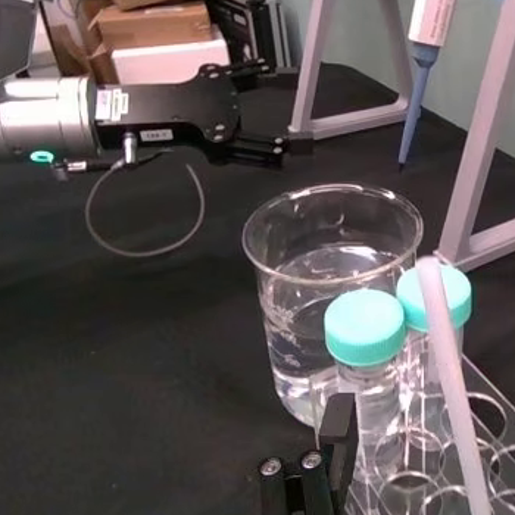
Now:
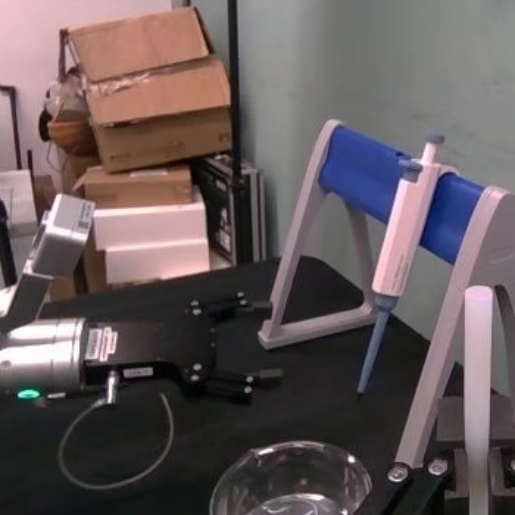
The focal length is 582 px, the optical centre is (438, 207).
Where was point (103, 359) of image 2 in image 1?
[116, 119]
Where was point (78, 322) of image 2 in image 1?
[82, 80]
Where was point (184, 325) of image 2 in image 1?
[201, 88]
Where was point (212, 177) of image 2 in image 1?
[230, 11]
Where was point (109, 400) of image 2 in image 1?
[128, 160]
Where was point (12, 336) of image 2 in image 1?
[10, 91]
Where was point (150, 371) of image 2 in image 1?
[170, 134]
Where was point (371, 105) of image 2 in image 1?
out of view
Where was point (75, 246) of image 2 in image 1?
out of view
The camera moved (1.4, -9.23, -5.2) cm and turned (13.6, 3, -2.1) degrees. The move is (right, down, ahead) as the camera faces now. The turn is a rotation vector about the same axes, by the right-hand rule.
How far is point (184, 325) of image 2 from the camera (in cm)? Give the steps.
Same point in image 1: (201, 88)
Lens distortion: small
Without the rotation = (201, 88) rotated by (-13.6, -3, 2.1) degrees = (172, 218)
Shift in y = 218 − 325 = -107 px
Pixels from centre = 218 − 207 = 11 px
Depth = (focal length × move down − pixels from centre × move ahead) / shift = (582 × (-9.23) − 11 × (-5.2)) / (-107) = (-5371.86 − (-57.2)) / (-107) = -5314.66 / (-107) = 49.7 cm
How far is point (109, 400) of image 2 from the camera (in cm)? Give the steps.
Same point in image 1: (128, 160)
Lens distortion: small
Without the rotation = (128, 160) rotated by (-13.6, -3, 2.1) degrees = (85, 287)
Shift in y = 287 − 400 = -113 px
Pixels from centre = 287 − 207 = 80 px
Depth = (focal length × move down − pixels from centre × move ahead) / shift = (582 × (-9.23) − 80 × (-5.2)) / (-113) = (-5371.86 − (-416)) / (-113) = -4955.86 / (-113) = 43.9 cm
